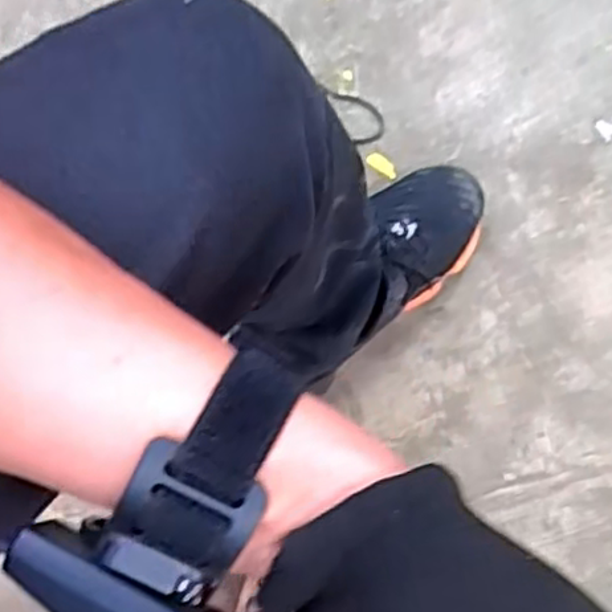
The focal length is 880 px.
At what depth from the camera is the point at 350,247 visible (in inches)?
21.32

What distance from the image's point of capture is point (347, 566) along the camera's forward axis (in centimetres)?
22.4

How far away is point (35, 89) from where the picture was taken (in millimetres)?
307

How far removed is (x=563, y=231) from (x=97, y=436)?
2.191 ft

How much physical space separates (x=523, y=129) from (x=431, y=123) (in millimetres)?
90

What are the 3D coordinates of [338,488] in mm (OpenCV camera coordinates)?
(8, 48, 230)

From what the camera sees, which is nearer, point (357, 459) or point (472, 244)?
point (357, 459)

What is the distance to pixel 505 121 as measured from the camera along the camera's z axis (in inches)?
33.77

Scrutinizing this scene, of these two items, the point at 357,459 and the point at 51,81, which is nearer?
the point at 357,459

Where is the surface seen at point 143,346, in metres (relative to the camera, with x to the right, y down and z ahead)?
(-0.044, 0.011, 0.234)

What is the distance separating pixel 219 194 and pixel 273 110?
0.142ft

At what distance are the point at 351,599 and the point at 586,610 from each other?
0.211 ft

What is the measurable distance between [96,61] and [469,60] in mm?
637

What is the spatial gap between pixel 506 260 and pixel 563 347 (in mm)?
93

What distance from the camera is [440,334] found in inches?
31.24

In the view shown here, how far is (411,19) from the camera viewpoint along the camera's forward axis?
0.895 meters

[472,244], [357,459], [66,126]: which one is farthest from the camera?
[472,244]

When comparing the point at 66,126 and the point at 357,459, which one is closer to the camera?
the point at 357,459

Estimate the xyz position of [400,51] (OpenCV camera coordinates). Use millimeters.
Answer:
(91, -246, 880)

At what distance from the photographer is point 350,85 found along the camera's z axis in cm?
86.9

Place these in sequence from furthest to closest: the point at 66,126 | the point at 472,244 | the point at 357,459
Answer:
the point at 472,244 → the point at 66,126 → the point at 357,459

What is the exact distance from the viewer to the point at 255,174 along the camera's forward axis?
1.038 ft

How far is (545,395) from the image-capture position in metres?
0.779
